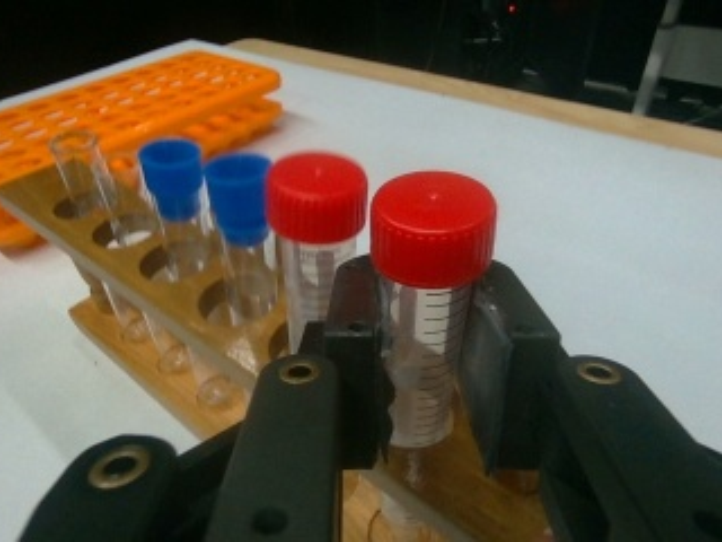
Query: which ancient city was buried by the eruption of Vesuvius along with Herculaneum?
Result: Pompeii
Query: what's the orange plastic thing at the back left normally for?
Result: Holding test tubes upright
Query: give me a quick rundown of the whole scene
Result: A black two-finger gripper is closed around a clear tube with a red screw cap and graduation marks. Next to it, a wooden rack holds another red-capped tube, two blue-capped tubes and an open glass tube. An orange plastic rack sits behind on the white table, and the background is dark.
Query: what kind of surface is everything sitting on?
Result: White tabletop with a wooden edge
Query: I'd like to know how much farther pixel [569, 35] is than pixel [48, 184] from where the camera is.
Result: by 1.409 m
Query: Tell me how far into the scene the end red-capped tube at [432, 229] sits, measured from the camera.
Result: Roughly 0.072 m from the viewpoint.
